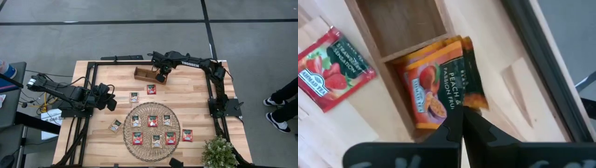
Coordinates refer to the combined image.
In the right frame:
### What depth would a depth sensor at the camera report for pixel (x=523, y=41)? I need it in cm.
20.3 centimetres

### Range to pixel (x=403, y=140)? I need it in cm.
19.6 centimetres

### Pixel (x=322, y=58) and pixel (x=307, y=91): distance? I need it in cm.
4.0 centimetres

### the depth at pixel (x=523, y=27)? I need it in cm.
19.0 centimetres

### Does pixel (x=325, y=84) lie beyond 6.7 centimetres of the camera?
yes

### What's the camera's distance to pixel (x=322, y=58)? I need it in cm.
16.2 centimetres

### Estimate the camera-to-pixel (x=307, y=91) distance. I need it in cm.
16.5 centimetres

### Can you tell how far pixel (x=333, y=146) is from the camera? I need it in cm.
18.1 centimetres

